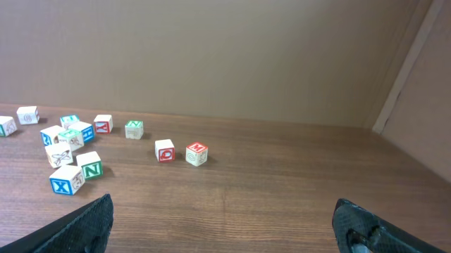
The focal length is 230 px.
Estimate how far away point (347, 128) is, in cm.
67.3
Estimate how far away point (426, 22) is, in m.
0.562
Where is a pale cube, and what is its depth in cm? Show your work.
Position in the image: (66, 178)
Edges: (62, 166), (72, 194)
Size in the image = sqrt((72 - 62)**2 + (194 - 166)**2) = 30 px
True size ~ 4.4 cm
Depth = focal length * true size / size in the image = 230 * 4.4 / 30 = 33.7 cm
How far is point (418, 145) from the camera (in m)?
0.559
